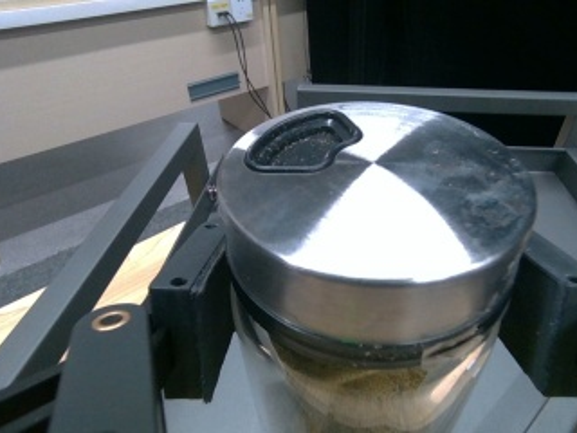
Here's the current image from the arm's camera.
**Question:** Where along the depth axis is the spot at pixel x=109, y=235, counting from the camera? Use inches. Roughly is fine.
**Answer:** That's 6in.

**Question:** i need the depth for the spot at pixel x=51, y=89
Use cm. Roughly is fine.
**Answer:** The spot at pixel x=51, y=89 sits about 121cm away.

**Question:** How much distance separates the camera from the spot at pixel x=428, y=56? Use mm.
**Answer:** Maybe 1350mm.

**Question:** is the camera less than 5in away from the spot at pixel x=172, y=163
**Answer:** Nope.

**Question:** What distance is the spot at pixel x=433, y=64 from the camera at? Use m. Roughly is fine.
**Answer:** I'd say 1.34m.

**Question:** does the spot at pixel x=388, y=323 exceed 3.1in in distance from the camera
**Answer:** Nope.

